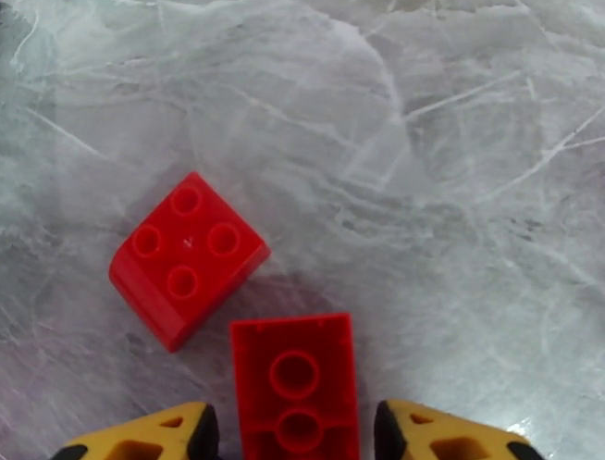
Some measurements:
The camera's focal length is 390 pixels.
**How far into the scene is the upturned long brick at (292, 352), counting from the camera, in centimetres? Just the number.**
9.5

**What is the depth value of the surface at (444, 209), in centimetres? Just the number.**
12.6

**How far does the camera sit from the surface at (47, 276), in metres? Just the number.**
0.126

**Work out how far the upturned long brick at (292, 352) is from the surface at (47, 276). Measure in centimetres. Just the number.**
10.2

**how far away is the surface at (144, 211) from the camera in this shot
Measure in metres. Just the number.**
0.129

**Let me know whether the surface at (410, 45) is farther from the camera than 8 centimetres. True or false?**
true

